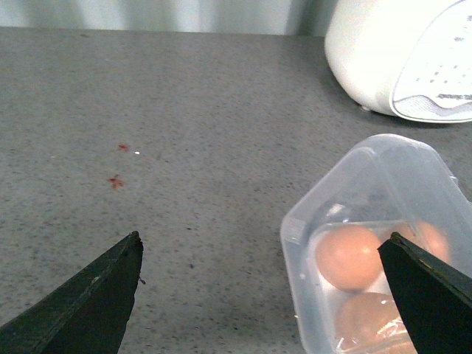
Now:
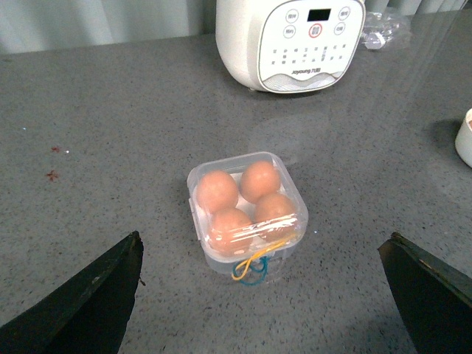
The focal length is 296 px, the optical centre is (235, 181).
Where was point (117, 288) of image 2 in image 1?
on the gripper
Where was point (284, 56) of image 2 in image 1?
[436, 73]
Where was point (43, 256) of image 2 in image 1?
hidden
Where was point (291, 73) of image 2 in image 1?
[435, 96]
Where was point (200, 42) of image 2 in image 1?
[298, 44]
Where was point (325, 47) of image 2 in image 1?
out of view
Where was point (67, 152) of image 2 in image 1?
[137, 153]
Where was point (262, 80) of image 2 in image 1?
[395, 99]
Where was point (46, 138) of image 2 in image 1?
[114, 131]
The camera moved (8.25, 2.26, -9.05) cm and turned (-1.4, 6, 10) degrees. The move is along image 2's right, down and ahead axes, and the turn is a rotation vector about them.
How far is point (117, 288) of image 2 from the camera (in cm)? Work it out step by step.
Match in image 1: it moves with the camera, so can't triangulate
Depth: about 8.1 cm
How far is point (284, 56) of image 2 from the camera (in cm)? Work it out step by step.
Match in image 1: (436, 73)
Lens distortion: small
With the camera's turn undone = (436, 73) rotated by (1.4, -6, -10) degrees = (375, 42)
Parallax in x = 375 - 284 = 91 px
Pixels from centre = 375 - 235 = 140 px
Depth = (focal length * move right - pixels from centre * move ahead) / parallax = (296 * 8.25 - 140 * (-9.05)) / 91 = (2442 - (-1267)) / 91 = 3709 / 91 = 40.8 cm
